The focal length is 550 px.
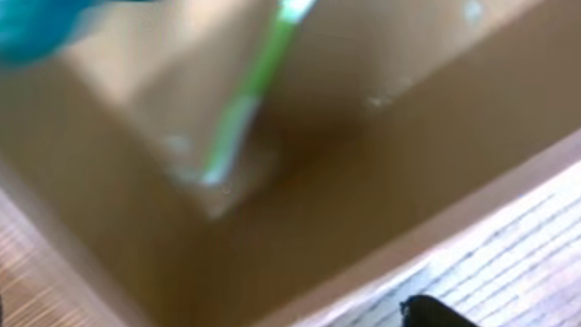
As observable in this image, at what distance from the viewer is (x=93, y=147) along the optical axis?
7.70 inches

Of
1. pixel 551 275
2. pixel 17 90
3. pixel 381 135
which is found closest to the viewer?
pixel 17 90

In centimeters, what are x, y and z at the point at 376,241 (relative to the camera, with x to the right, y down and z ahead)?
(2.2, 2.1, 15.5)

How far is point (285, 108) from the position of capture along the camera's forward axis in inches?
8.87

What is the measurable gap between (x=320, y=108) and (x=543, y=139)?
0.319ft

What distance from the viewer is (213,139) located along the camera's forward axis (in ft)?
0.76

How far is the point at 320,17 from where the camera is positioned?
8.31 inches

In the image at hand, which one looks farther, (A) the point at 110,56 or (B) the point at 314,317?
(A) the point at 110,56

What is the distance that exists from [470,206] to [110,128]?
139mm

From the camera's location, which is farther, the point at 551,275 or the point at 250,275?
the point at 551,275

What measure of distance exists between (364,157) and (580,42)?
0.07 metres

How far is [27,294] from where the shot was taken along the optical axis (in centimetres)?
26.4

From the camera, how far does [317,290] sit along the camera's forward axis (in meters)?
0.15

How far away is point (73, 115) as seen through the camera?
19.6 centimetres

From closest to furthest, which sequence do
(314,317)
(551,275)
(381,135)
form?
(314,317)
(381,135)
(551,275)

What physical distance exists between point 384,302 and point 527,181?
0.14 m

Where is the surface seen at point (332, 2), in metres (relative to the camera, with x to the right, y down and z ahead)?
(0.015, -0.061, 0.209)

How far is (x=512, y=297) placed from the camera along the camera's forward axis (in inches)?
10.35

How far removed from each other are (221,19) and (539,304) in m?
0.19

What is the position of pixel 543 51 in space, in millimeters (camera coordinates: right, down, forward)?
(76, -35, 180)

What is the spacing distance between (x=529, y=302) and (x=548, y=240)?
3.1 centimetres

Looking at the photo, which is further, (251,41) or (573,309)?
(573,309)

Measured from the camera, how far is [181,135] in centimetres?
23.0
